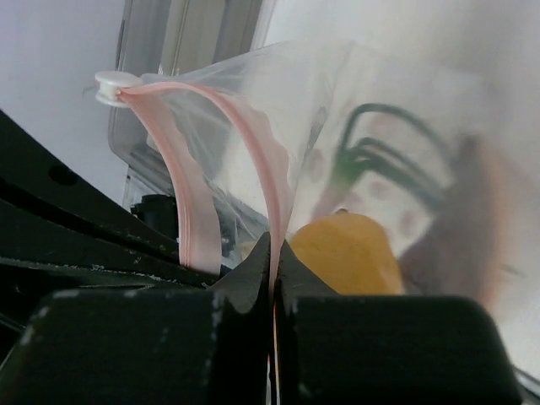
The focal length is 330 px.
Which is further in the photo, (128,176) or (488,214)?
(128,176)

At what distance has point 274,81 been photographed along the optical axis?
1.561 feet

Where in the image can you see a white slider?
[110,84]

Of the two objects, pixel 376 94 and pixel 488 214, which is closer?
pixel 488 214

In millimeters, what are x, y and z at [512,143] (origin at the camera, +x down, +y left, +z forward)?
(-53, -246, 328)

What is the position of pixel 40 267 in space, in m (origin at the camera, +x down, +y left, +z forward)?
(0.022, 0.069, 0.098)

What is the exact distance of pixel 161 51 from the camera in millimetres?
724

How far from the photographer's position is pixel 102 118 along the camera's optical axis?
74.8 centimetres

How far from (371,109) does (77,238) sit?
0.377m

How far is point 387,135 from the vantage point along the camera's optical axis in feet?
1.304

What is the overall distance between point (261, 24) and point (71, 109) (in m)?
0.448

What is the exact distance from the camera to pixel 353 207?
41.0cm

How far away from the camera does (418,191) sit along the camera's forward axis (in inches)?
14.80

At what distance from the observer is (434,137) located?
1.208 ft

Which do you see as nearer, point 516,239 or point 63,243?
point 63,243

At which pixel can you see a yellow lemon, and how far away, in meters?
(346, 253), 0.185 meters

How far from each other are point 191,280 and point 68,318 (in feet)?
0.291

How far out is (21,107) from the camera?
0.634 metres

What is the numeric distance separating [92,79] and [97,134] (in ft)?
0.393
